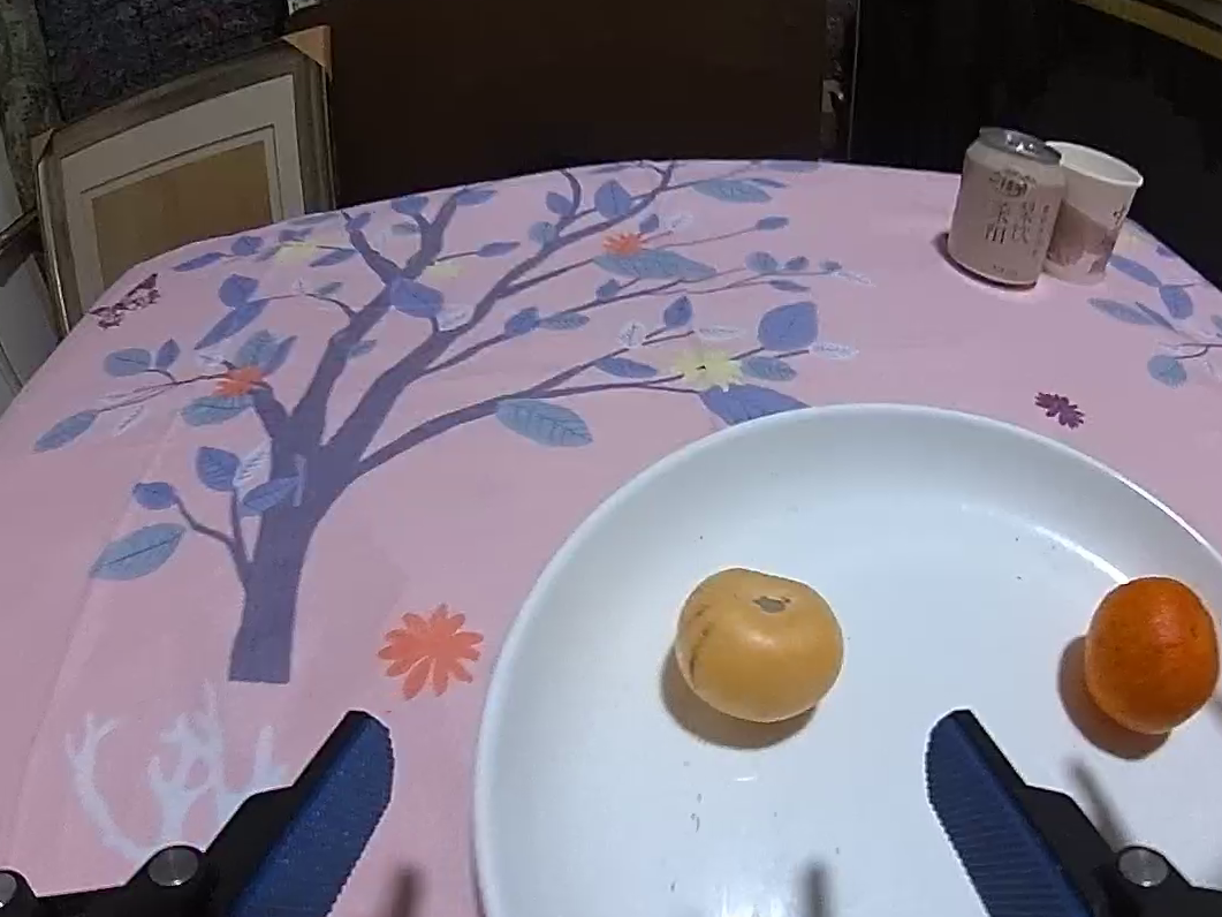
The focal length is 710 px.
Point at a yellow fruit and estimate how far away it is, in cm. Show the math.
Pixel: (754, 636)
Edge pixels: (742, 719), (775, 576)
Size in the image = √((775 - 742)² + (719 - 576)²) = 147 px
Physical size ≈ 3.7 cm
Depth = focal length × physical size / size in the image = 710 × 3.7 / 147 = 17.9 cm
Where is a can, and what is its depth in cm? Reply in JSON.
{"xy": [1010, 194], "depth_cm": 33.8}
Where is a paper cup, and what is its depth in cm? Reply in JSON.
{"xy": [1100, 183], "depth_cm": 33.4}
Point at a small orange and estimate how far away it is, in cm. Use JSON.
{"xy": [1151, 646], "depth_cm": 15.9}
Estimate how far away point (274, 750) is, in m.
0.184
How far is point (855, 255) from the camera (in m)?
0.393
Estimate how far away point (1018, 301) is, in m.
0.371
